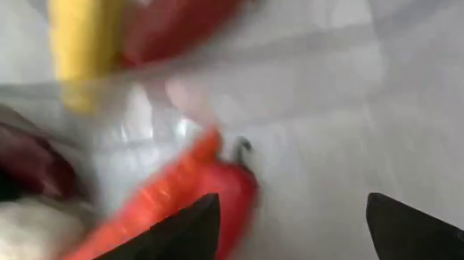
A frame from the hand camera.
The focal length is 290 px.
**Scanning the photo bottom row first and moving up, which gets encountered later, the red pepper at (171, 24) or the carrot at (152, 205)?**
The red pepper

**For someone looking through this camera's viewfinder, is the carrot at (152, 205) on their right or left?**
Left

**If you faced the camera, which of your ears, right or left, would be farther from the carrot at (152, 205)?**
Left

